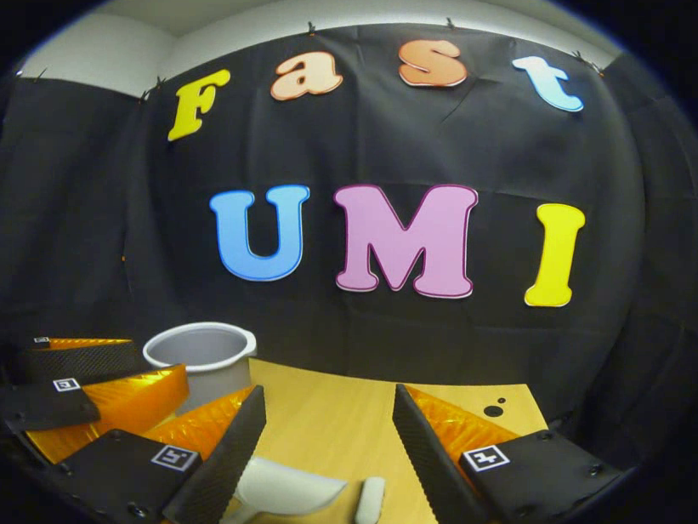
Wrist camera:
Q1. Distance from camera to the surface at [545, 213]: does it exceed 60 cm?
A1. no

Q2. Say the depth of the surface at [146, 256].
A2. Close to 66.8 cm.

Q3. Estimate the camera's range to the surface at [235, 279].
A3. The surface at [235, 279] sits about 59.8 cm away.

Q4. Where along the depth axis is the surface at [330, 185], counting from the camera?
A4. Somewhere near 51.2 cm.

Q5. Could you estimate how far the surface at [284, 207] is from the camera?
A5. The depth is 54.2 cm.

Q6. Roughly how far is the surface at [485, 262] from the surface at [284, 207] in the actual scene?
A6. Somewhere around 40.9 cm.

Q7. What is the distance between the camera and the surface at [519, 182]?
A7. The camera is 41.3 cm from the surface at [519, 182].

